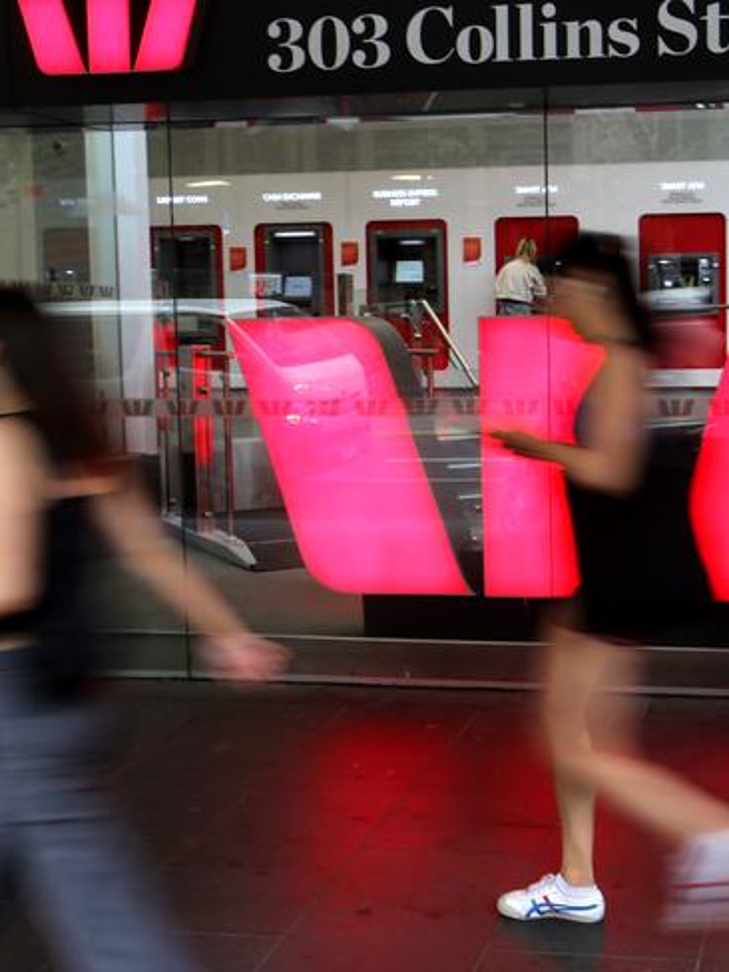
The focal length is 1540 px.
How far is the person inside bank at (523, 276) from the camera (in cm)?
671.5
